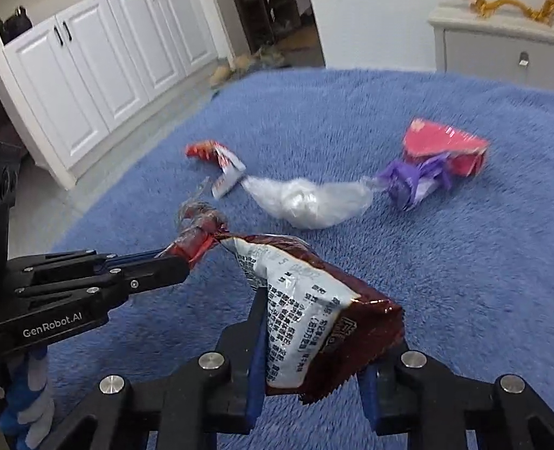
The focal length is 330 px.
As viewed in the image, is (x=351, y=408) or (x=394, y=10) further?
(x=394, y=10)

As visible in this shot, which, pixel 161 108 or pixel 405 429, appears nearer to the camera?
pixel 405 429

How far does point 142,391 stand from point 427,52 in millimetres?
1502

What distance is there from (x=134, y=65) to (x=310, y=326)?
2.205 m

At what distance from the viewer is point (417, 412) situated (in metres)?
0.061

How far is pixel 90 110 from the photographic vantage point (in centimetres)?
166.2

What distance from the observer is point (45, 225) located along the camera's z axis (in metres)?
1.508

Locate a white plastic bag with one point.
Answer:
(311,203)

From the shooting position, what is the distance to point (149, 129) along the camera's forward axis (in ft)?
6.278

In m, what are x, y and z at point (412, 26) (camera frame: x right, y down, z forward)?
(0.551, -0.835, 1.123)

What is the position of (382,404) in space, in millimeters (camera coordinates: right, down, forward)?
(24, 43, 68)

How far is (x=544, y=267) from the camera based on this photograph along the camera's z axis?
166mm

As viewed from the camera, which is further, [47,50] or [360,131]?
[47,50]

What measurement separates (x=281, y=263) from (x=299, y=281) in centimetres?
1.5

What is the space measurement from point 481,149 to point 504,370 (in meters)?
0.166

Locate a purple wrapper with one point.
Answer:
(411, 178)

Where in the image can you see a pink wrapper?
[446,146]

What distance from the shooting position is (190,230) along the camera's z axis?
201mm

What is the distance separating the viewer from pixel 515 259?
179 millimetres

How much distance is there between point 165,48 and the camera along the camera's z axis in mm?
1945
